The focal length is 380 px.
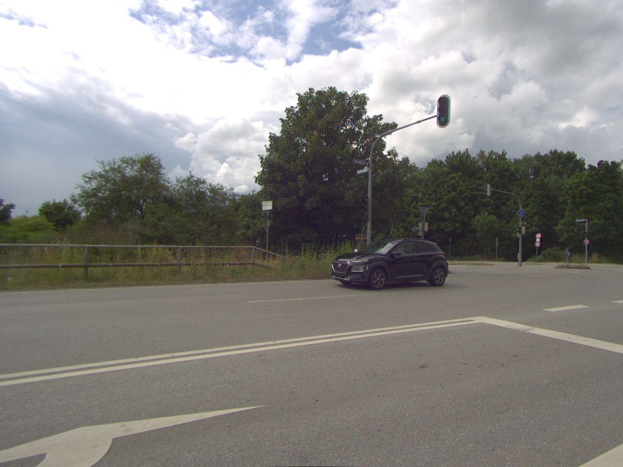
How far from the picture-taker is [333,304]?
839 centimetres

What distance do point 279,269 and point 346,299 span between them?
5.35 meters

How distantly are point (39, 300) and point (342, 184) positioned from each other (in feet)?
48.1

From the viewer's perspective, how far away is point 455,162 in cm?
5827

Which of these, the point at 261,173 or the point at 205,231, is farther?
the point at 261,173

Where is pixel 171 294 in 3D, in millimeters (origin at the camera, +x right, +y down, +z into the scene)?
(-3430, 1419, 9380)

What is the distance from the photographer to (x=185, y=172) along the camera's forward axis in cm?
2472

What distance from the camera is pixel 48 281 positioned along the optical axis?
1074cm

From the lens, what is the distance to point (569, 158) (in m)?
55.7

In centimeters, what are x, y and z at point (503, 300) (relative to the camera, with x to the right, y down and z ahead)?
(469, 157, 930)

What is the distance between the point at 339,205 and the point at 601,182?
1463 inches

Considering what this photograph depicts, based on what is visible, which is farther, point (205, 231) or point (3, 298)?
point (205, 231)

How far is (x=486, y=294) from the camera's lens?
10.2 m

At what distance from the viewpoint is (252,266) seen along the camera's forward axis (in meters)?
14.2

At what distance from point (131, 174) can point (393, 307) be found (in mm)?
19015

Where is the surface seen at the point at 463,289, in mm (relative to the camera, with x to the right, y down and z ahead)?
(4418, 1573, 11081)

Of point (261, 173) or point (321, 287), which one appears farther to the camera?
point (261, 173)

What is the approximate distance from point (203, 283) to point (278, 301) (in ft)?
12.2

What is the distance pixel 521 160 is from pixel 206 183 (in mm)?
52307

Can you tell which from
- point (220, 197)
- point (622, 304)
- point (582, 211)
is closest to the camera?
point (622, 304)

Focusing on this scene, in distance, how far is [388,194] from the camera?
830 inches

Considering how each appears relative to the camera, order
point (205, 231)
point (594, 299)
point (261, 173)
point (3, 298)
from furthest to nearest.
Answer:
point (261, 173) > point (205, 231) > point (594, 299) > point (3, 298)

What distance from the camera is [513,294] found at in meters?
10.3
